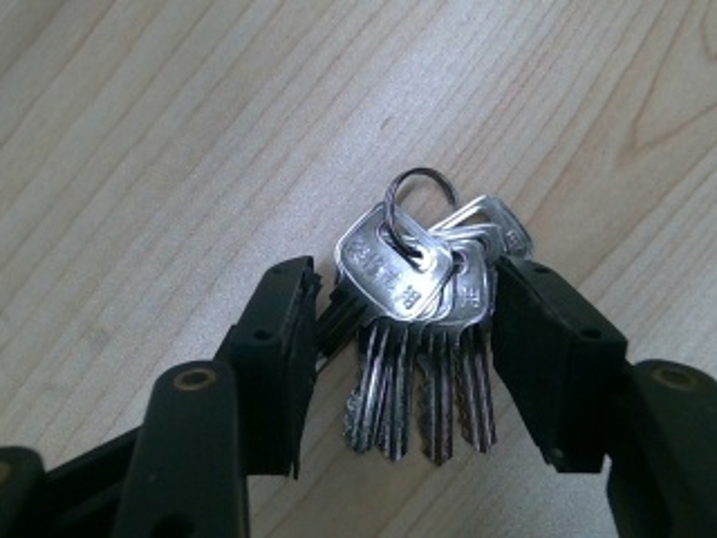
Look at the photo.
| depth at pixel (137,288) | 12 cm |
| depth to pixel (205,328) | 12 cm |
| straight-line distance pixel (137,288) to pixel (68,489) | 6 cm |
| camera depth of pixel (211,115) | 12 cm |
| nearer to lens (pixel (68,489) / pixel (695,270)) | Pixel (68,489) |
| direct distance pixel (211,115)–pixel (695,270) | 12 cm |
